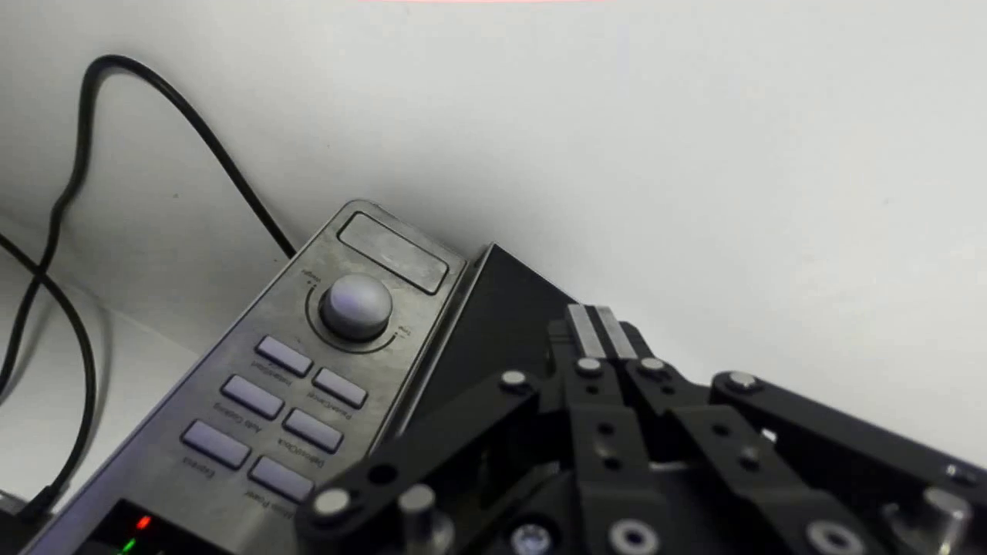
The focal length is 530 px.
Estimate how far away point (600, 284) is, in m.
0.314
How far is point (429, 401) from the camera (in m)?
0.231
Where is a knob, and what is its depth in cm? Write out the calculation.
Location: (355, 305)
Endpoints: (331, 285), (384, 328)
Apparent size = √((384 − 331)² + (328 − 285)²) = 68 px
Physical size ≈ 3.2 cm
Distance from the camera = focal length × physical size ÷ apparent size = 530 × 3.2 ÷ 68 = 24.9 cm
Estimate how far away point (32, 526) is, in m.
0.382
